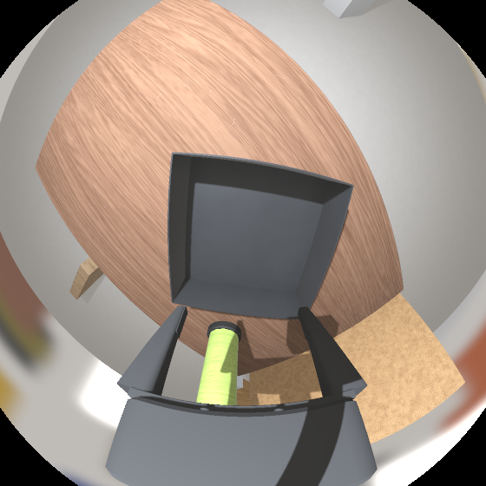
Ignoring left-right and up-down, how far ahead of the fingers along the gripper's pointing direction is the bin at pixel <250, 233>? A rough figure will do.
0.20 m
So is the spot at pixel <213, 55> closer to the fingertips, or the spot at pixel <248, 203>?
The spot at pixel <248, 203>
distance left right from fingers to the spot at pixel <194, 282>? A rough figure will do.
0.10 m left
